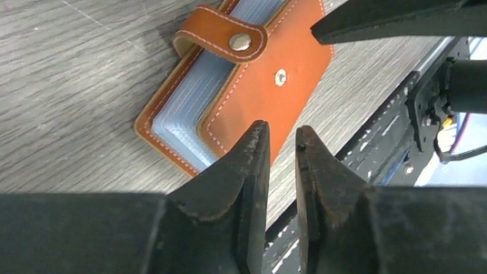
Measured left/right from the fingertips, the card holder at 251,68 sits 13 mm left.
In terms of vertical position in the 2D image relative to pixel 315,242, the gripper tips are further up.
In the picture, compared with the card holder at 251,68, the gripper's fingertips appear lower.
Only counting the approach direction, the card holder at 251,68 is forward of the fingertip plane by 32 mm.
